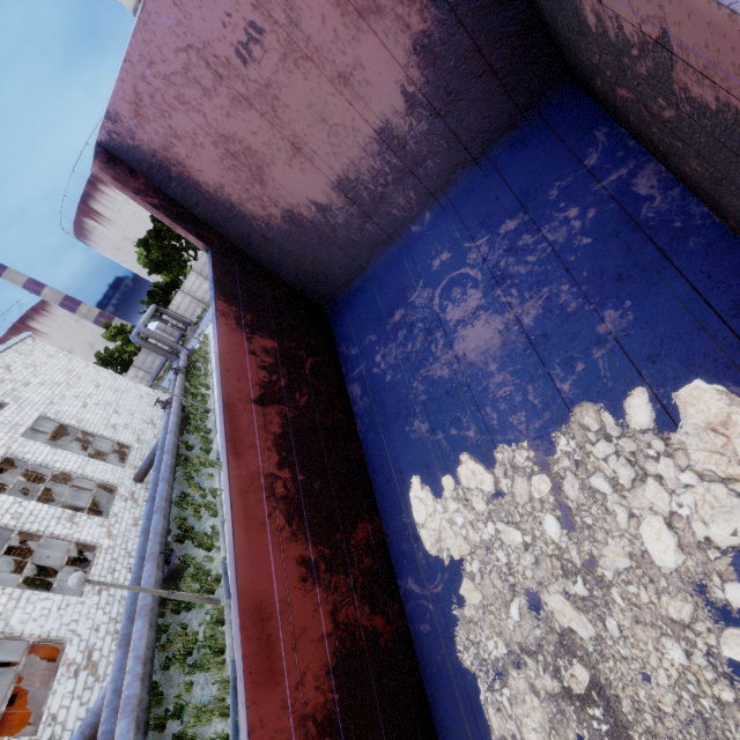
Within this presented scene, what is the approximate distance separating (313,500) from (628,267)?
267cm

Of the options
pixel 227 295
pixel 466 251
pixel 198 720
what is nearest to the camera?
pixel 466 251

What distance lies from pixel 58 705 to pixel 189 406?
16191mm

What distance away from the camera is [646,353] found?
7.01ft

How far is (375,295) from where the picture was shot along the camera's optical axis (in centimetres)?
382

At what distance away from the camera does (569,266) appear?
2.53 meters

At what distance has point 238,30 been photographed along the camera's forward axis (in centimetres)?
265

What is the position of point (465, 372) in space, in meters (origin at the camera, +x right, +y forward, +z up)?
(0.76, 2.93, -0.02)

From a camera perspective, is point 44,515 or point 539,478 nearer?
point 539,478

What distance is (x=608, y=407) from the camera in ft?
7.27

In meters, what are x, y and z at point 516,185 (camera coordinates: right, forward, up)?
(1.16, 2.92, 1.46)

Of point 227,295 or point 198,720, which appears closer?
point 227,295

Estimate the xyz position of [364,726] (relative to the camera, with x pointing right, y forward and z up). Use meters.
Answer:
(-0.03, 2.26, -2.18)

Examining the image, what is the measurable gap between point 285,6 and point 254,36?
0.29 meters

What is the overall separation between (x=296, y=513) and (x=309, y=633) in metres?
0.72

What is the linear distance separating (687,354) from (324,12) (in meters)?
3.19

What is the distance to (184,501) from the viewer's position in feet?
49.8

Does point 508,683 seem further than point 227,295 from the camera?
No

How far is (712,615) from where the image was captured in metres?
1.75

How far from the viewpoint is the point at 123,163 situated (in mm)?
3281

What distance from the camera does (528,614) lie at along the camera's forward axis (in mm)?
2279

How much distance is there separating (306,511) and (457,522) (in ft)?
3.65

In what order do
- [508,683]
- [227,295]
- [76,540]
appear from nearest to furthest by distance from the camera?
[508,683], [227,295], [76,540]
